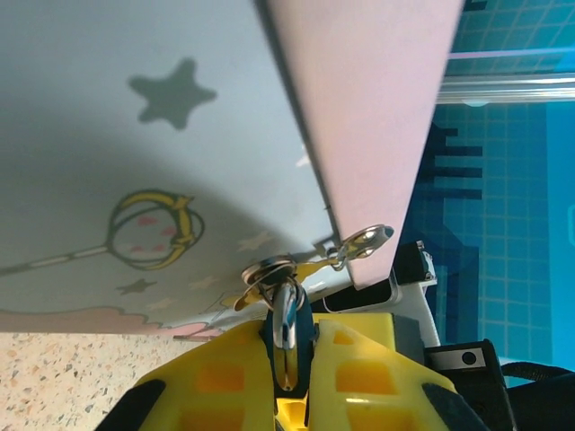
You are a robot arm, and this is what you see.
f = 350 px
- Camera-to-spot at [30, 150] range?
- ~3.5 centimeters.
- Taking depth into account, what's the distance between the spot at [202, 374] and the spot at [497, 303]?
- ~67.3 centimeters.
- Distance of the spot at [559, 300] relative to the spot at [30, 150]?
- ~74.5 centimeters.
